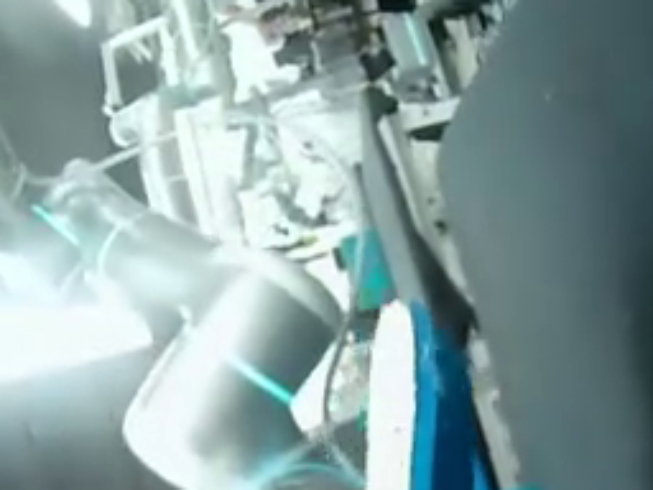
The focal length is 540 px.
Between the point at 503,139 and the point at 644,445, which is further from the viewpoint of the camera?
the point at 503,139

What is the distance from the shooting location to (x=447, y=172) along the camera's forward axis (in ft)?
1.813

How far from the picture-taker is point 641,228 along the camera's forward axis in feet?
0.632

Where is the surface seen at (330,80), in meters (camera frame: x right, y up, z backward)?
(-0.013, 1.197, -3.789)

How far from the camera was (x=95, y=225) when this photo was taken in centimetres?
49.3

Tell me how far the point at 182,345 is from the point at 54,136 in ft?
14.035

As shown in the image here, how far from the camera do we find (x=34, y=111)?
3.709 meters

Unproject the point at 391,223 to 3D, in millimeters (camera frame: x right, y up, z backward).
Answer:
(168, 58, -1419)

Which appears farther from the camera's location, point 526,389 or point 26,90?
point 26,90

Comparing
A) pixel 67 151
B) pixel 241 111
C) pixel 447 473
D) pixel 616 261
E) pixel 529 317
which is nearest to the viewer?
pixel 447 473

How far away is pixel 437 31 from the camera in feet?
9.843

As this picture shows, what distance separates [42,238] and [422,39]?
287.6 cm

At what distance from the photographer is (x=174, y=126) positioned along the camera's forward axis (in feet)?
4.611

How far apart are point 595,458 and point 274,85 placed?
3654mm

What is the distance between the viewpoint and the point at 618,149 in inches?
7.71

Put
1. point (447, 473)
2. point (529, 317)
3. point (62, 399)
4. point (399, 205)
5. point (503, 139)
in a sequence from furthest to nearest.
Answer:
point (62, 399), point (399, 205), point (529, 317), point (503, 139), point (447, 473)

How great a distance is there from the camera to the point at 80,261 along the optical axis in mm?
512

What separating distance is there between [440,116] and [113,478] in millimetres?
3361

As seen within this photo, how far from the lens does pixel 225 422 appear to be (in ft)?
1.096

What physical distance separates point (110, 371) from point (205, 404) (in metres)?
3.914

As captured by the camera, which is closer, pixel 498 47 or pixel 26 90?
pixel 498 47

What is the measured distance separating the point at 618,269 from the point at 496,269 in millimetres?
234

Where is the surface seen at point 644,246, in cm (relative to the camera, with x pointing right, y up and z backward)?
(12.7, 0.5, -19.3)
